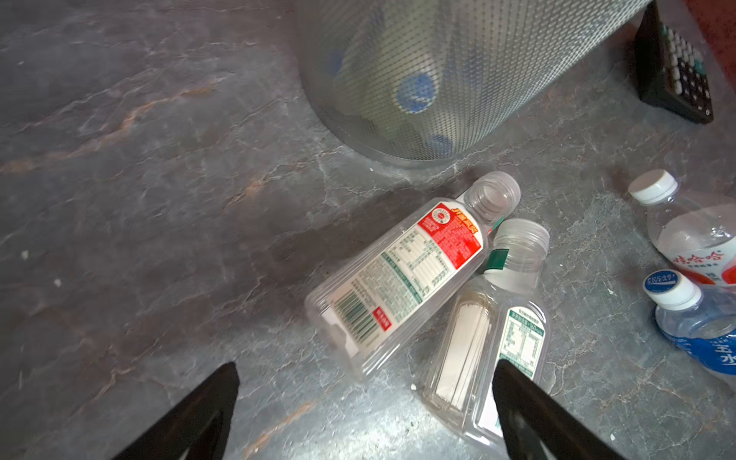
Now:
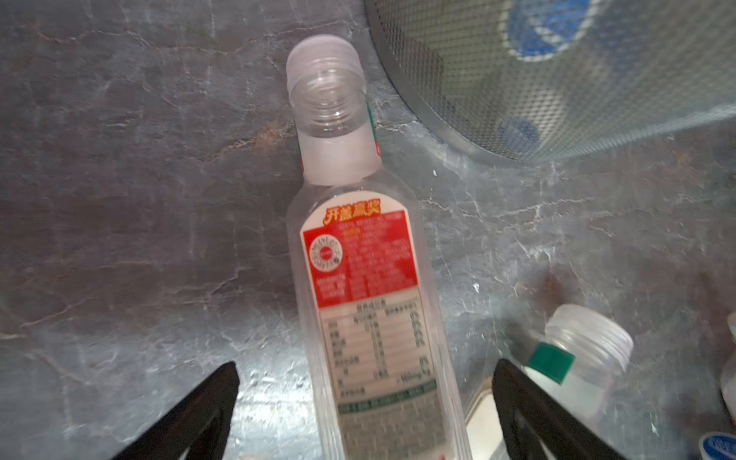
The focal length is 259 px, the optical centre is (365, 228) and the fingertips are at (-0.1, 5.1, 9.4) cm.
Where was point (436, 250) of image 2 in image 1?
[390, 219]
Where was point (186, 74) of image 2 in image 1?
[189, 169]
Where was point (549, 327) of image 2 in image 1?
[495, 240]
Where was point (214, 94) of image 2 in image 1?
[210, 175]
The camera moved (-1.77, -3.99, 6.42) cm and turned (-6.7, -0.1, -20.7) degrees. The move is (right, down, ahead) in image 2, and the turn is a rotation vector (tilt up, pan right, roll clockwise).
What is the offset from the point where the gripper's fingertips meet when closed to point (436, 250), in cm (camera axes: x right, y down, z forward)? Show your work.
Match in image 1: (390, 219)
Lens distortion: small
Corrected for the turn = (390, 219) rotated by (6.7, 0.1, 20.7) degrees = (398, 199)
Disparity in y = 199 − 250 = -51 px
Pixels from centre = 199 − 228 = -29 px
Depth = (focal length × move down − pixels from centre × move ahead) / disparity = (259 × (-3.99) − (-29) × 6.42) / (-51) = (-1033.41 − (-186.18)) / (-51) = -847.23 / (-51) = 16.6 cm
Right of the camera = (x − centre x) × depth / focal length = (436 − 365) × 16.6 / 259 = 4.6 cm
Down from the camera = (y − centre y) × depth / focal length = (250 − 228) × 16.6 / 259 = 1.4 cm
Offset = (right, down, depth) − fingertips = (4.6, 1.4, 16.6) − (-0.1, 5.1, 9.4) = (4.7, -3.7, 7.2) cm
Between the fingers? no
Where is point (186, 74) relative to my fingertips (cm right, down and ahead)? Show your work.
Match in image 1: (189, 169)
Lens distortion: small
Corrected for the turn = (189, 169) rotated by (6.7, 0.1, 20.7) degrees = (220, 75)
Disparity in x = 220 − 186 = 34 px
Pixels from centre = 220 − 365 = -145 px
Depth = (focal length × move right − pixels from centre × move ahead) / disparity = (259 × (-1.77) − (-145) × 6.42) / 34 = (-458.43 − (-930.9)) / 34 = 472.47 / 34 = 13.9 cm
Right of the camera ≈ -9.6 cm
Down from the camera ≈ -7.7 cm
Offset = (right, down, depth) − fingertips = (-9.6, -7.7, 13.9) − (-0.1, 5.1, 9.4) = (-9.5, -12.8, 4.5) cm
Between the fingers? no
